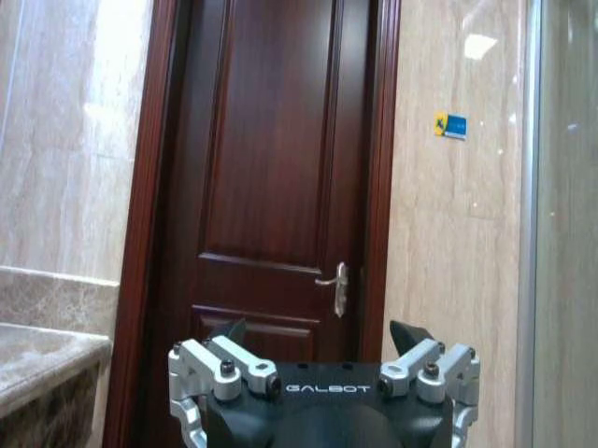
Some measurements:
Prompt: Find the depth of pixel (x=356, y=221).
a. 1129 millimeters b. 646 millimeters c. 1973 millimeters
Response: a

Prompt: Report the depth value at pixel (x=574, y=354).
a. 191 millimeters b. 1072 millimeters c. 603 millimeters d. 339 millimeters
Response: b

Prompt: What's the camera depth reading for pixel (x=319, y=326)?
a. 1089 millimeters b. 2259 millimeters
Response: a

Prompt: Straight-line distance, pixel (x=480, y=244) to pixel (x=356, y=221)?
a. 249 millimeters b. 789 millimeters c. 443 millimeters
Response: c

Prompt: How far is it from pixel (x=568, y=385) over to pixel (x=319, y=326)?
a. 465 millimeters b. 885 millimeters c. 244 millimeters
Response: b

